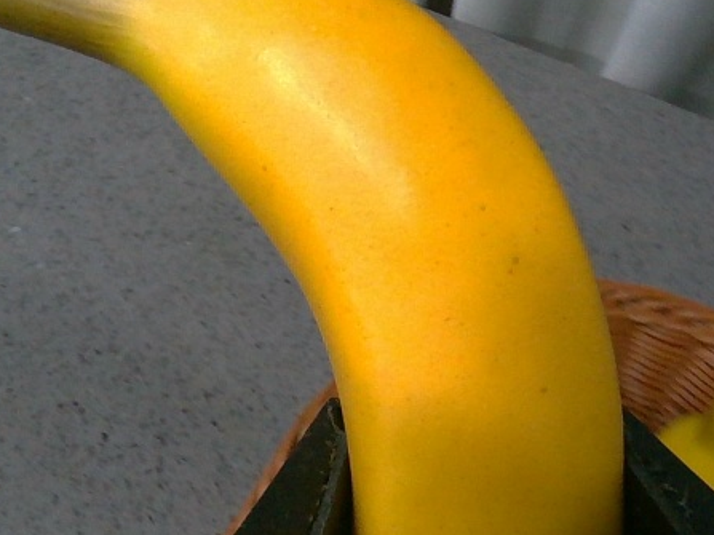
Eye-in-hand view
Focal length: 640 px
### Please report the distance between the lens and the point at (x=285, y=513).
roughly 0.071 m

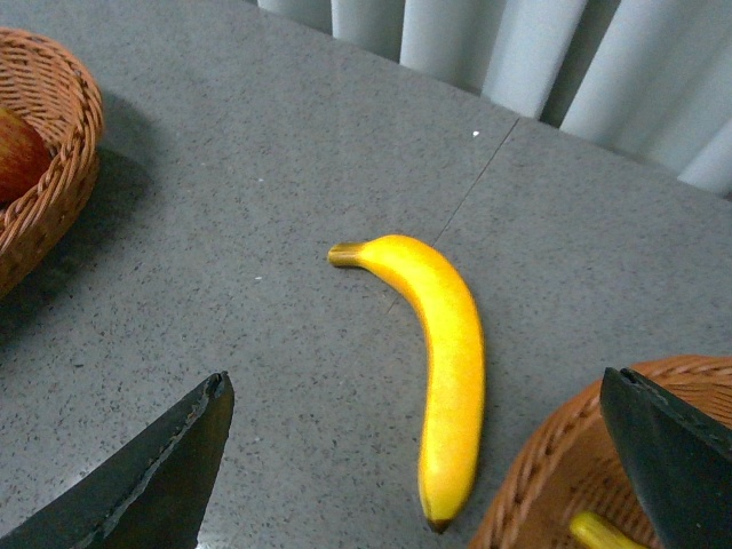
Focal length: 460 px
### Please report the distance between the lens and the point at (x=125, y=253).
roughly 0.345 m

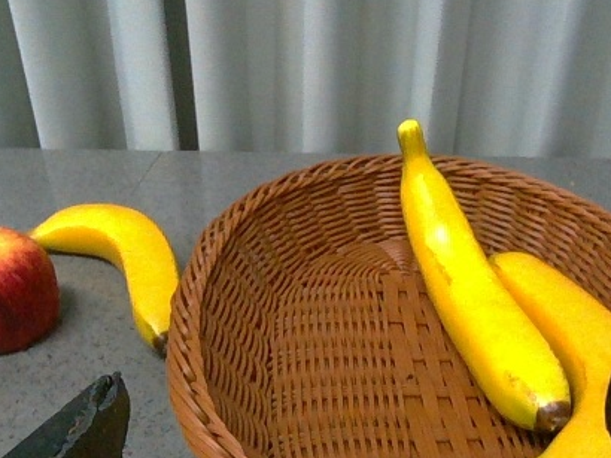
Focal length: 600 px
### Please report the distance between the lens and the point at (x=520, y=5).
roughly 0.608 m

